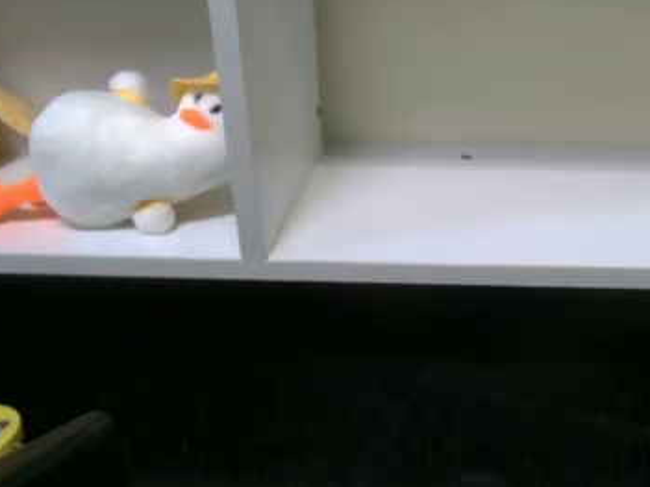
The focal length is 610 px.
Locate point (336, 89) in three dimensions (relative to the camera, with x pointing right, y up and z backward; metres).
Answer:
(0.010, 0.118, -0.469)

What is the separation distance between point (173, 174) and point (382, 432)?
0.18 m

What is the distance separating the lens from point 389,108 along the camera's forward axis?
1.535ft

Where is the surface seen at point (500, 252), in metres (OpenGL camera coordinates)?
(0.095, -0.005, -0.318)

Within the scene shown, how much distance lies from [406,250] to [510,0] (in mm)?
216

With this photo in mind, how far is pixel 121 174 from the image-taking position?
1.145ft

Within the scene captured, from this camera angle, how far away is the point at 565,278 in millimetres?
303

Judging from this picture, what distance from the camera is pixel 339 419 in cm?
33.9

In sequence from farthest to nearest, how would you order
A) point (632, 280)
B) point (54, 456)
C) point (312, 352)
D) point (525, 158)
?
point (525, 158)
point (312, 352)
point (632, 280)
point (54, 456)

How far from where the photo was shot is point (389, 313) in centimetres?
41.4

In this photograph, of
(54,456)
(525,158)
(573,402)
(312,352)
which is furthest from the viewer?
(525,158)

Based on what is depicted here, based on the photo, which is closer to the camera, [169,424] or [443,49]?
[169,424]

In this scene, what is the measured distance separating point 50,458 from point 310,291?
34.4 cm

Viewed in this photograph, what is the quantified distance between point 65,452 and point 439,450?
0.26 m

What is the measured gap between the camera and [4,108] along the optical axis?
461 millimetres

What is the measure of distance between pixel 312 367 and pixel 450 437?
0.332ft

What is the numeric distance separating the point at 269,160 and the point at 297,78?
0.08 metres

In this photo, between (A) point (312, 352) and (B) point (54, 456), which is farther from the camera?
(A) point (312, 352)

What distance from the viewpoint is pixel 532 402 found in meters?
0.33

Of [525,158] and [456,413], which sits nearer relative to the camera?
[456,413]

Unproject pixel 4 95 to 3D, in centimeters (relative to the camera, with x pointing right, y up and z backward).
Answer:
(-22.3, 10.5, -46.3)

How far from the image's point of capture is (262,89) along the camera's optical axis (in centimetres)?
32.7

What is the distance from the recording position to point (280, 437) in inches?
13.09
